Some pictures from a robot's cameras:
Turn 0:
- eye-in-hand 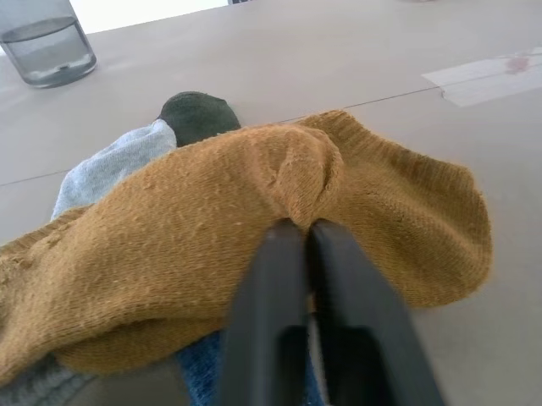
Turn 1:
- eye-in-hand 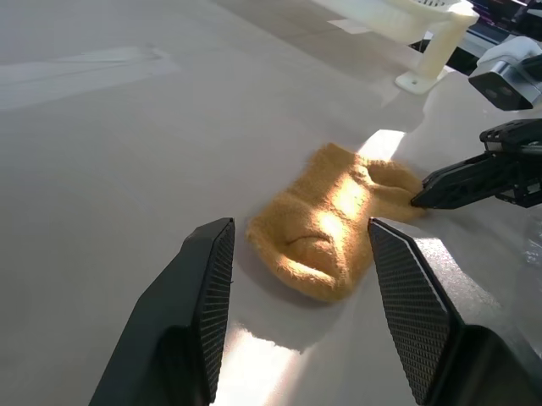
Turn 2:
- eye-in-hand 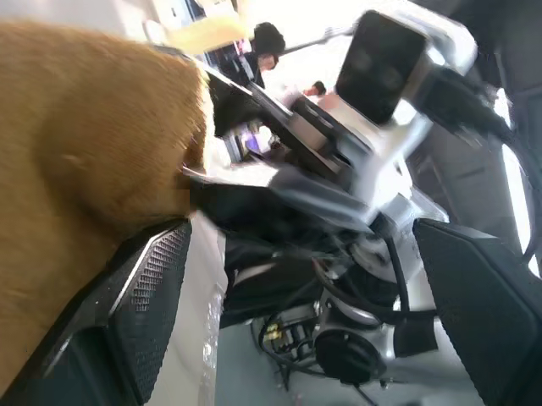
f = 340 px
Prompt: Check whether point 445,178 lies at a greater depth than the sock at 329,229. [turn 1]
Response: Yes.

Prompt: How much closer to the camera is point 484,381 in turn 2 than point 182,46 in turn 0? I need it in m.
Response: 0.341 meters.

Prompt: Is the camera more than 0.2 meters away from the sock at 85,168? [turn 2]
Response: No.

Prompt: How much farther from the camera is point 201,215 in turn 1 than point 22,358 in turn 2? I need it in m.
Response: 0.128 meters.

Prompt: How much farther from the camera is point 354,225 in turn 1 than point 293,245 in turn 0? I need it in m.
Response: 0.141 meters.

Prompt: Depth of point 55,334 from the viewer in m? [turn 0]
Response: 0.093 meters.

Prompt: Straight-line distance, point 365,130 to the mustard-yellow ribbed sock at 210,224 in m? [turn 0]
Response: 0.087 meters.

